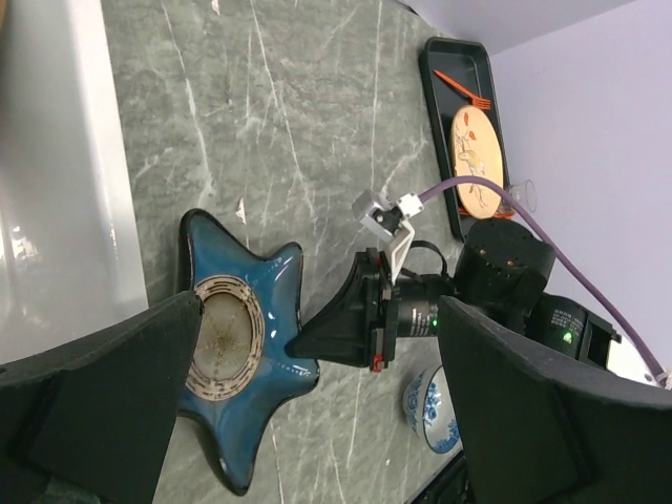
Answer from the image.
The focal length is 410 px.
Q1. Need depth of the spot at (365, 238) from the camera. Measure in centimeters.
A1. 53.2

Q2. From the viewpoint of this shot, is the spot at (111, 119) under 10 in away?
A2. Yes.

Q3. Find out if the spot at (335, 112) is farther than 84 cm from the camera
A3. No.

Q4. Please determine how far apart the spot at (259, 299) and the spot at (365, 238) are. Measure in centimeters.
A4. 19.5

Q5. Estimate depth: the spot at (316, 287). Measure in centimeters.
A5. 46.7

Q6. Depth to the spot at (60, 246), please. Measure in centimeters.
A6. 19.1

